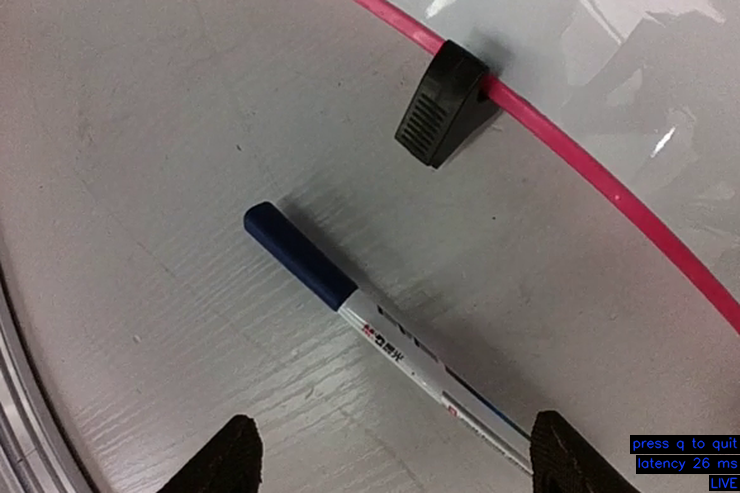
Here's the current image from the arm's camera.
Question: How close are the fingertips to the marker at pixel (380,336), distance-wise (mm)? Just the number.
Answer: 39

